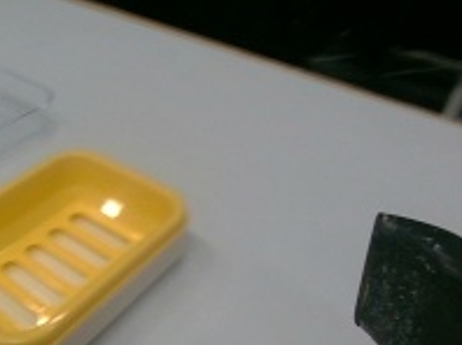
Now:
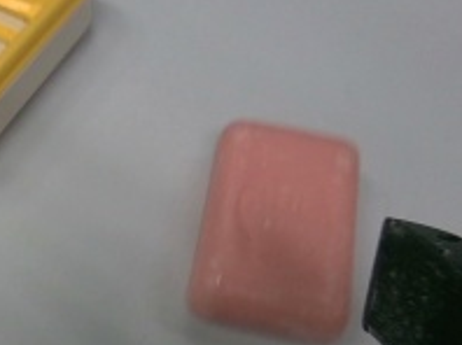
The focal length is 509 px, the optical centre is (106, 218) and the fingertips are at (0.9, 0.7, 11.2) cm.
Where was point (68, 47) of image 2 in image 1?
[163, 271]
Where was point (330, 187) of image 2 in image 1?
out of view
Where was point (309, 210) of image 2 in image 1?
out of view
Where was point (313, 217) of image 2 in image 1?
out of view
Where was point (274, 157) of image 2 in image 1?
out of view
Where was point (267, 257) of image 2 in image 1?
out of view
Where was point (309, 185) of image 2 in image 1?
out of view
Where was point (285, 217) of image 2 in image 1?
out of view
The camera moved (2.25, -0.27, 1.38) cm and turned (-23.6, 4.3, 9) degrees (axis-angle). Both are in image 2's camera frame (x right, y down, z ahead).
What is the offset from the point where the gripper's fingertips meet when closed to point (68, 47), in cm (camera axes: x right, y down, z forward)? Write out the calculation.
In image 1: (163, 271)
Lens distortion: small
Corrected for the turn = (163, 271) rotated by (23.6, -4.3, -9) degrees = (117, 50)
Shift in x = 117 - 68 = 49 px
Pixels from centre = 117 - 106 = 11 px
Depth = (focal length · move right - pixels from centre · move ahead) / shift = (509 · 2.25 - 11 · 1.38) / 49 = (1145.25 - 15.18) / 49 = 1130.07 / 49 = 23.1 cm
Right of the camera = (x - centre x) · depth / focal length = (68 - 106) · 23.1 / 509 = -1.7 cm
Down from the camera = (y - centre y) · depth / focal length = (47 - 218) · 23.1 / 509 = -7.8 cm
Offset = (right, down, depth) - fingertips = (-1.7, -7.8, 23.1) - (0.9, 0.7, 11.2) = (-2.6, -8.5, 11.9) cm
Between the fingers? no
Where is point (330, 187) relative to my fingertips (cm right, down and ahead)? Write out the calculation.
In image 1: out of view, so can't triangulate
Estimated depth ≈ 18.5 cm
Right of the camera = (x - centre x) · depth / focal length = (330 - 106) · 18.5 / 509 = 8.1 cm
Down from the camera = (y - centre y) · depth / focal length = (187 - 218) · 18.5 / 509 = -1.1 cm
Offset = (right, down, depth) - fingertips = (8.1, -1.1, 18.5) - (0.9, 0.7, 11.2) = (7.2, -1.8, 7.3) cm
Between the fingers? no
